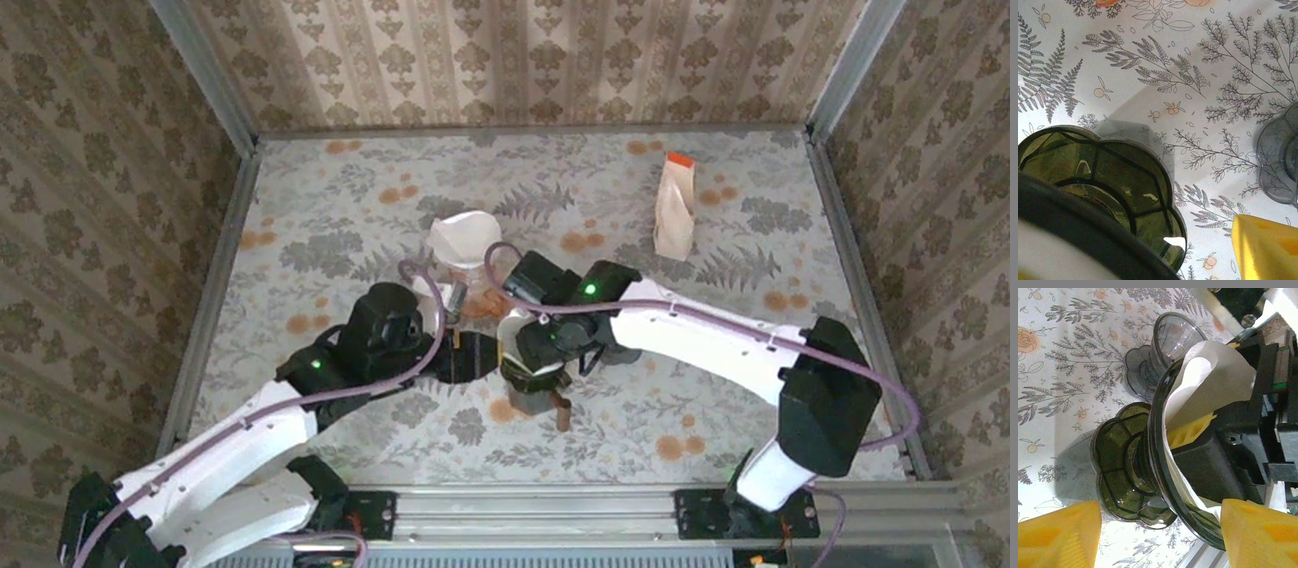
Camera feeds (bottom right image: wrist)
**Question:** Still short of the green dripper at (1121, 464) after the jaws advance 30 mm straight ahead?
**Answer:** yes

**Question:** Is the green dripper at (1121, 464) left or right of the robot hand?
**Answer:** It's left for the green dripper at (1121, 464).

